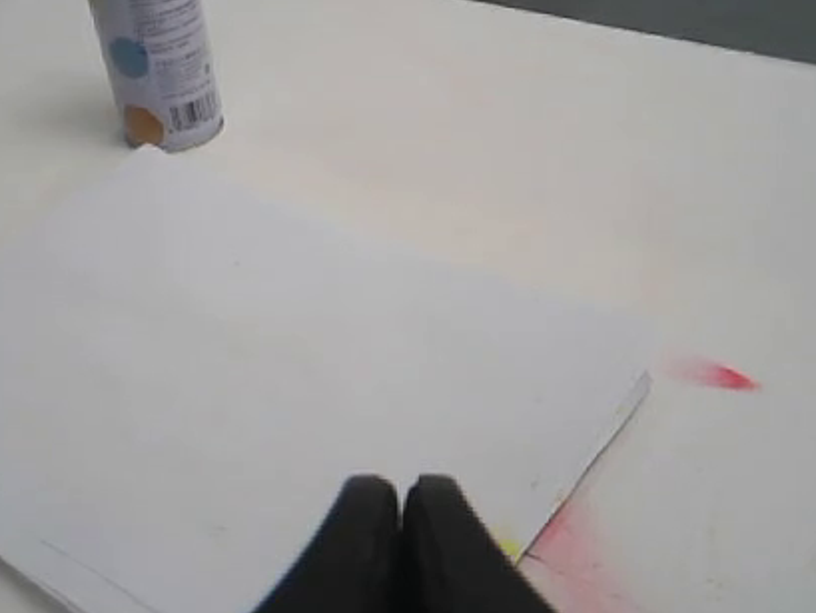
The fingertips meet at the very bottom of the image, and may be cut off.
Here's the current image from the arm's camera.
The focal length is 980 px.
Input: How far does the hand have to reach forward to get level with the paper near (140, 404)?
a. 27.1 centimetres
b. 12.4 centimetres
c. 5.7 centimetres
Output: a. 27.1 centimetres
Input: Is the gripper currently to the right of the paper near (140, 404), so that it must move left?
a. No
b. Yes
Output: b. Yes
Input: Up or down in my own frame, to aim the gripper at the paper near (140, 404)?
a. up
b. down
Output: b. down
